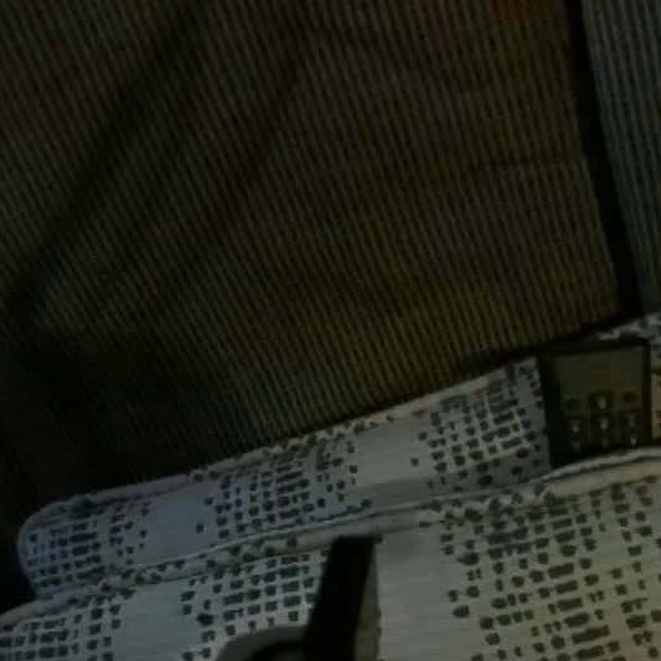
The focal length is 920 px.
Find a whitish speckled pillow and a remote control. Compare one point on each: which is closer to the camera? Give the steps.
Whitish speckled pillow: at (576, 617), depth ≈ 35.5 cm
Remote control: at (596, 397), depth ≈ 42.2 cm
Comparison: 35.5 < 42.2
Closer: whitish speckled pillow
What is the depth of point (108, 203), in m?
0.46
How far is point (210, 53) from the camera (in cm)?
42.6
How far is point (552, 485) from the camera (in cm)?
37.2
